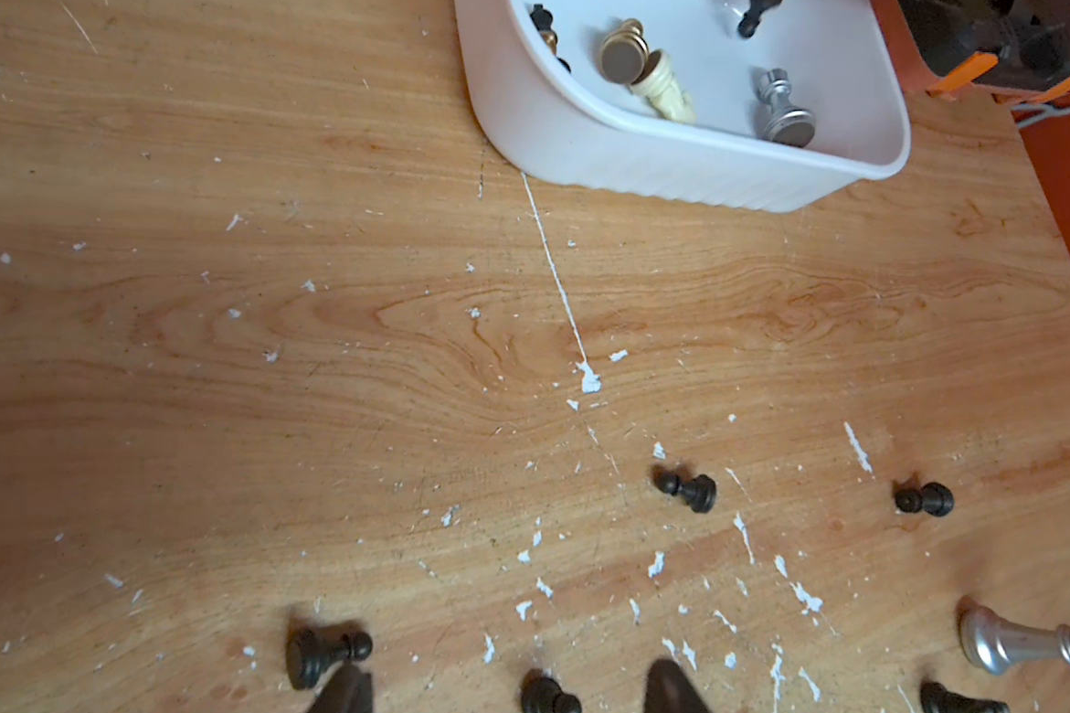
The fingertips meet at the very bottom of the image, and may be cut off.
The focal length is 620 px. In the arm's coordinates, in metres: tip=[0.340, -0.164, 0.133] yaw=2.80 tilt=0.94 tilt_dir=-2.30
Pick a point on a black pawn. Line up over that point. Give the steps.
Black pawn: at (315, 652)
Spot straight below the gripper: (335, 648)
Gap right in the image: about -0.009 m
Gap up in the image: about 0.000 m
Image right, in the arm's axes = (cos(yaw), sin(yaw)) = (cos(2.80), sin(2.80)) = (-0.942, 0.335)
Image up, in the arm's axes = (-sin(yaw), cos(yaw)) = (-0.335, -0.942)
Move = gap right * image right + gap up * image up = -0.009 * (-0.942, 0.335) + 0.000 * (-0.335, -0.942) = (0.008, -0.003) m
Goal = tip + move = (0.340, -0.164) + (0.008, -0.003) = (0.348, -0.167) m
Distance to move = sqrt(0.008^2 + (-0.003)^2) = 0.009 m
Lined up before moving (within 0.02 m)? 0.009 < 0.02, so yes
